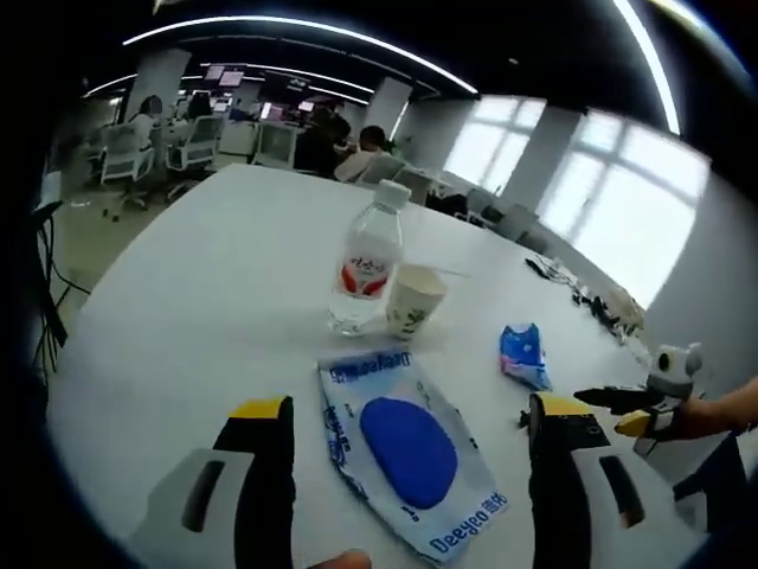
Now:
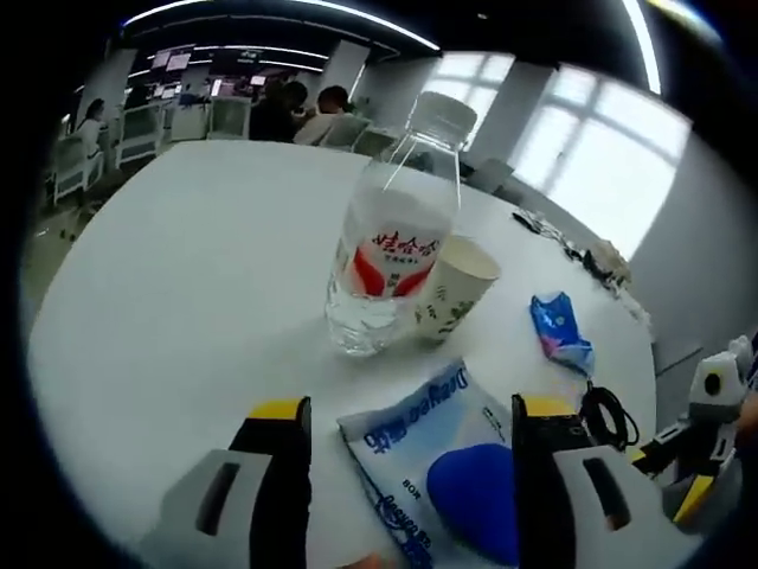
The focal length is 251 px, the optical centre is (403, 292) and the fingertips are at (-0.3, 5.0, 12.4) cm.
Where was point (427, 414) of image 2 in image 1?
[375, 372]
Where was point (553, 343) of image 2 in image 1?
[509, 361]
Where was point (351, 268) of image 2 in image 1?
[340, 276]
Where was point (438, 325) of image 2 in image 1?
[401, 325]
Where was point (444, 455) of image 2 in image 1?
[378, 399]
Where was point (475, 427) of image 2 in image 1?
[407, 390]
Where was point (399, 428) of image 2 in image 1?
[353, 373]
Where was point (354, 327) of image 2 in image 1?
[342, 315]
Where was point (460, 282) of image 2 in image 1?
[412, 295]
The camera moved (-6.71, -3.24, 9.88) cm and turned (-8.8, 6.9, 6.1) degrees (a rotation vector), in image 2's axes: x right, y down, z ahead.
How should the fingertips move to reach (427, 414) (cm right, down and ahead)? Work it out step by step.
Same point in image 1: (375, 372)
Lens distortion: too large to triangulate
Depth by eye ~ 15.0 cm
Right of the camera ~ 1.6 cm
Down from the camera ~ 8.0 cm
Offset = (right, down, depth) - fingertips = (1.6, 8.0, 15.0) - (-0.3, 5.0, 12.4) = (1.9, 3.0, 2.6) cm
Between the fingers? no
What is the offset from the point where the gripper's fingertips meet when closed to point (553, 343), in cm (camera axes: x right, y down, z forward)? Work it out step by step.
Same point in image 1: (509, 361)
Lens distortion: too large to triangulate
Depth by eye ~ 27.7 cm
Right of the camera ~ 19.3 cm
Down from the camera ~ 6.5 cm
Offset = (right, down, depth) - fingertips = (19.3, 6.5, 27.7) - (-0.3, 5.0, 12.4) = (19.6, 1.5, 15.3) cm
Between the fingers? no
